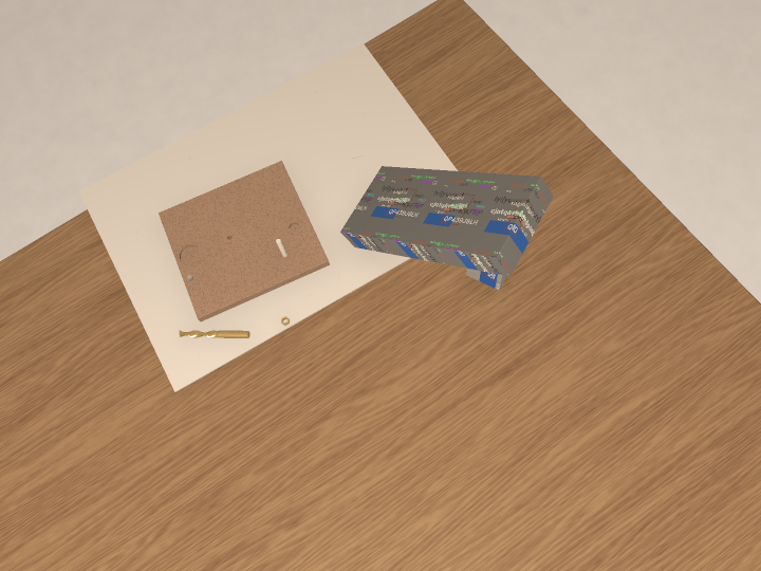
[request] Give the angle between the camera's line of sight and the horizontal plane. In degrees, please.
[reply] 67
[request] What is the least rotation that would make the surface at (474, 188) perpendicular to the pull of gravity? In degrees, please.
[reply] 33
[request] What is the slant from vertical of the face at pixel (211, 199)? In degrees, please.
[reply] 90
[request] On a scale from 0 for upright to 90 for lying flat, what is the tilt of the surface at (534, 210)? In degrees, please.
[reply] 33
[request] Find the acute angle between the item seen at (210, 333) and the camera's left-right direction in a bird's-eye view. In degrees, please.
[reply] 2
